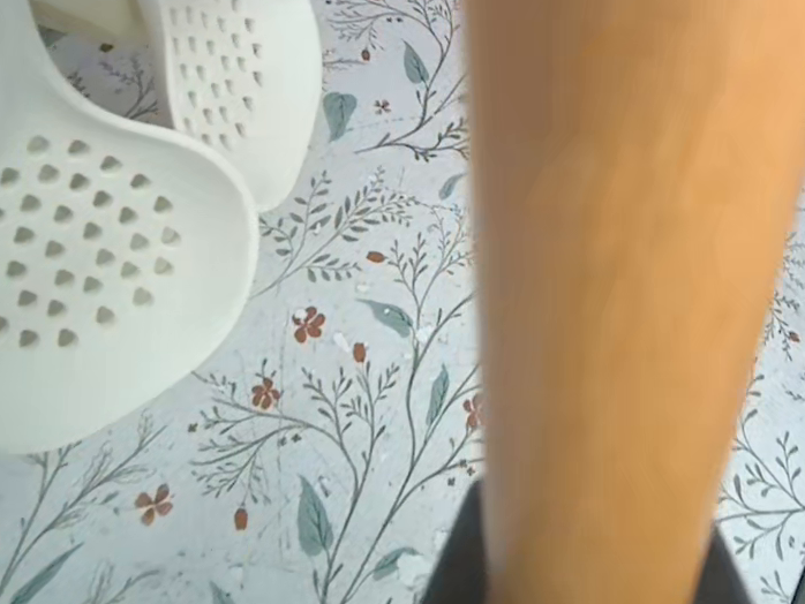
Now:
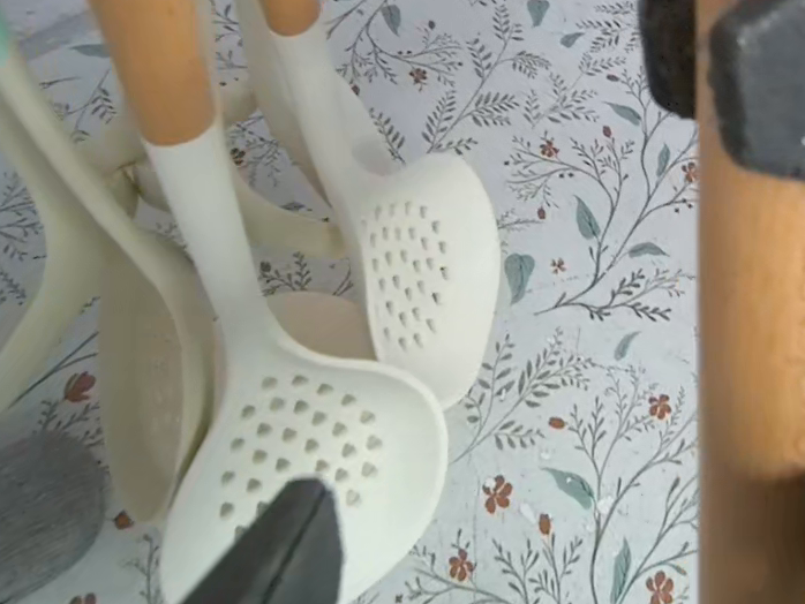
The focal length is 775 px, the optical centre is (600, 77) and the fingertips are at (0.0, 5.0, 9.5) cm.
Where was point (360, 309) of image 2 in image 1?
[153, 93]
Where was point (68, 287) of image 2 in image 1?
out of view
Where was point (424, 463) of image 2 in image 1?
[230, 266]
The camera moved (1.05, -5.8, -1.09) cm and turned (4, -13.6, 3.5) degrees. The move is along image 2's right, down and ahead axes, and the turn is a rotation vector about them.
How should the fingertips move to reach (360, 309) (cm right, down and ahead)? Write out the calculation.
Same point in image 1: (153, 93)
Lens distortion: small, but non-square pixels can throw off triangulation
Depth: about 32.7 cm
Right of the camera: about -10.1 cm
Down from the camera: about 9.2 cm
Offset = (right, down, depth) - fingertips = (-10.1, 9.2, 32.7) - (0.0, 5.0, 9.5) = (-10.1, 4.2, 23.2) cm
If I closed now, would that point be between the fingertips? no
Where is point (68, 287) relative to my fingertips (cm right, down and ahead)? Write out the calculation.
Same point in image 1: out of view, so can't triangulate
Depth: about 27.1 cm
Right of the camera: about -18.5 cm
Down from the camera: about 6.9 cm
Offset = (right, down, depth) - fingertips = (-18.5, 6.9, 27.1) - (0.0, 5.0, 9.5) = (-18.5, 1.9, 17.6) cm
If I closed now, would that point be between the fingertips? no
